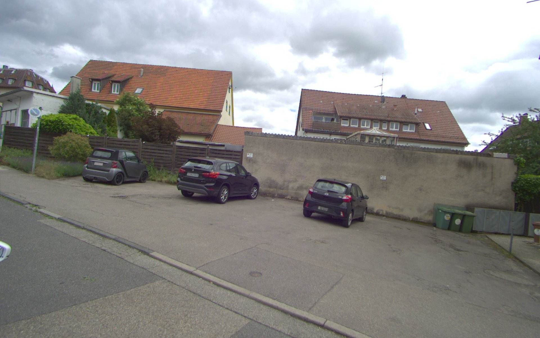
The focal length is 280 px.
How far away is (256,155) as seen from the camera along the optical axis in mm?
15104

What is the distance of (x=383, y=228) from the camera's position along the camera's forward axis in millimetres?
10916

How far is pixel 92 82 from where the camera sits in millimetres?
33210

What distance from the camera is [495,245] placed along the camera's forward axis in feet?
38.7

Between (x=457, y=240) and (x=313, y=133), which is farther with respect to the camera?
(x=313, y=133)

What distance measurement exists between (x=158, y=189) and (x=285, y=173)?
642 cm

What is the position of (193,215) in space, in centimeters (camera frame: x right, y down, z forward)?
(-220, 106, 785)

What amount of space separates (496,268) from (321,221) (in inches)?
194

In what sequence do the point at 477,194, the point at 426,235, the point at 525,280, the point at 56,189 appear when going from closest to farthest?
the point at 525,280, the point at 56,189, the point at 426,235, the point at 477,194

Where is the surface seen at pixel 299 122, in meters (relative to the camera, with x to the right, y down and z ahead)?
(4.14, -7.45, 40.13)

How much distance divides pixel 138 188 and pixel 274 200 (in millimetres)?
6172

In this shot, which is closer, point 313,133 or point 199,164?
point 199,164

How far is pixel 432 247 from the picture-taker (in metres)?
8.95

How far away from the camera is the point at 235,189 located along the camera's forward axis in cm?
1098

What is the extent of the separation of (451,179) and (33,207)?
58.1 ft

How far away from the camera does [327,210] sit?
9406 millimetres

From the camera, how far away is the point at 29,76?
58.6 meters

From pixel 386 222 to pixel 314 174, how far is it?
4.34 metres

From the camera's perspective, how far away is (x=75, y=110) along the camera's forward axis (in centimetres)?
1888

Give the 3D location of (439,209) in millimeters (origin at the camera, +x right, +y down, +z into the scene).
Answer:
(8826, 1651, 14534)

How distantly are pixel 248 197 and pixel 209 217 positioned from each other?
4752 mm

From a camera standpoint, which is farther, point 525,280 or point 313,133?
point 313,133

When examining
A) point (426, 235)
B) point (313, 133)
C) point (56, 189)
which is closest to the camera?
point (56, 189)
